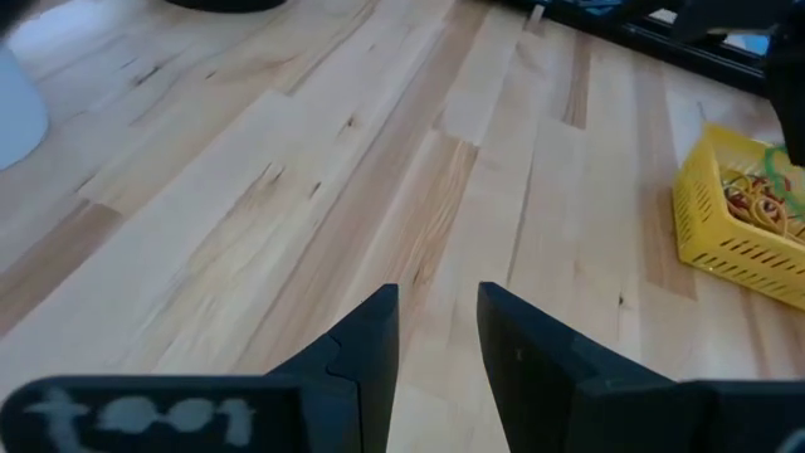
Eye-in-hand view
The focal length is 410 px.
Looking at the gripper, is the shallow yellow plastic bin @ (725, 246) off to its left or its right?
I'm going with right.
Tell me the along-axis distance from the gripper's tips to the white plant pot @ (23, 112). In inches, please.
5.9 in or so.
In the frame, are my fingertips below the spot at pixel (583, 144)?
Yes.
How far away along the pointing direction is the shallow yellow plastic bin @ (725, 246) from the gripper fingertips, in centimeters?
15.3 cm more.
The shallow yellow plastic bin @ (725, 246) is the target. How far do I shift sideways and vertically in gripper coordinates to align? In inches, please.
You'd move 7.9 in right and 1.8 in down.
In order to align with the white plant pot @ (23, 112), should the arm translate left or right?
It's left for the white plant pot @ (23, 112).
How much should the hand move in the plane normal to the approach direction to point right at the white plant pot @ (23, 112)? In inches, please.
Move 9.3 in left and 1.6 in up.
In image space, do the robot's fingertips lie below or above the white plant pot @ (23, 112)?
In the photo, the robot's fingertips are below the white plant pot @ (23, 112).
